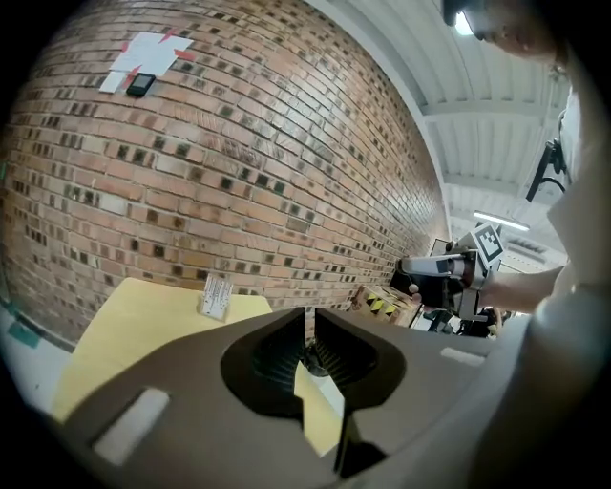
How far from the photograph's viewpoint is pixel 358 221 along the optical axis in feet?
2.839

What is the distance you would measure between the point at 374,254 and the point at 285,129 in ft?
3.381

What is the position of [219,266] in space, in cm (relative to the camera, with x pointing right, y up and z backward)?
(-35.3, -10.6, -52.2)

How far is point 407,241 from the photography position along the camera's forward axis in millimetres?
1406

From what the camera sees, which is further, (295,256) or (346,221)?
(346,221)

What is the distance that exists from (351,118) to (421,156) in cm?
112.2

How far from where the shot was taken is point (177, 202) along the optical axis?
383 mm

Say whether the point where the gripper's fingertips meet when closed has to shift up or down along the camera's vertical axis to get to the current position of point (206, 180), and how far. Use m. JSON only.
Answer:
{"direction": "up", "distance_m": 0.260}

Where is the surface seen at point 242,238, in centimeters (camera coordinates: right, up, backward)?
(-25.3, 1.0, -54.3)

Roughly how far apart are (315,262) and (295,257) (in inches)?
5.28

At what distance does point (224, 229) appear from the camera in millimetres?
498

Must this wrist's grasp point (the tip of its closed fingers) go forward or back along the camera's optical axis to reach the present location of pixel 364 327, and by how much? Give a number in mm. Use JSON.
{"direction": "back", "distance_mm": 41}

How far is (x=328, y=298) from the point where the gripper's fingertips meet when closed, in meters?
0.914

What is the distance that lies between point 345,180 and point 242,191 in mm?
520

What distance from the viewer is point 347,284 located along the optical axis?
1.001 m

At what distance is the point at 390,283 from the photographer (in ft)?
4.818

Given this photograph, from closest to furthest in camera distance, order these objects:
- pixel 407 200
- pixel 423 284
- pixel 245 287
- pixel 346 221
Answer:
pixel 423 284 → pixel 245 287 → pixel 346 221 → pixel 407 200

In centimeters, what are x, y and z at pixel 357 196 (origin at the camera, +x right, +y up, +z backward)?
(29.9, 26.3, -80.0)

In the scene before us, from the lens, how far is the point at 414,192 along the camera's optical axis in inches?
47.88

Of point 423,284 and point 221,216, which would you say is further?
point 221,216

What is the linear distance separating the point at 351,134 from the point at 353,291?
3.563 ft

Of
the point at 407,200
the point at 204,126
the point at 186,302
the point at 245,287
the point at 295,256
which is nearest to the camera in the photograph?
the point at 204,126

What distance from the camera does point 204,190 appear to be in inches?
16.63

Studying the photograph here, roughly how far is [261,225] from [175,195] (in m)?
0.337

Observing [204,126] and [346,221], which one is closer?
[204,126]

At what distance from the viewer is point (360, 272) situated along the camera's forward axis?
1052 mm

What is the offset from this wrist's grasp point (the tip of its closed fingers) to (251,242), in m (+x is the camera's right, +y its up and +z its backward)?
(-0.234, 0.048, -0.457)
